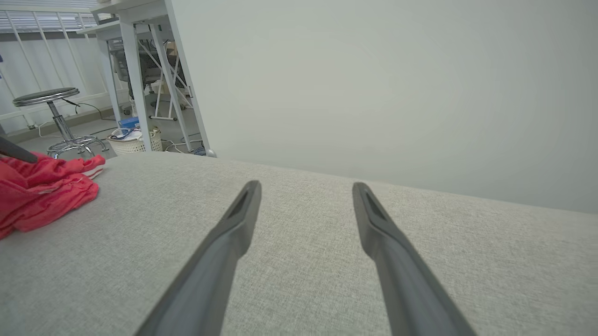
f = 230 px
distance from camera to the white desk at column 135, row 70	1.004 m.
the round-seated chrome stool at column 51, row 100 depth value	1.241 m.
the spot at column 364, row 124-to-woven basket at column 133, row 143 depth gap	0.788 m.
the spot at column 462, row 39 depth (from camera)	0.382 m.
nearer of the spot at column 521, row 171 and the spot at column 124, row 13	The spot at column 521, row 171.
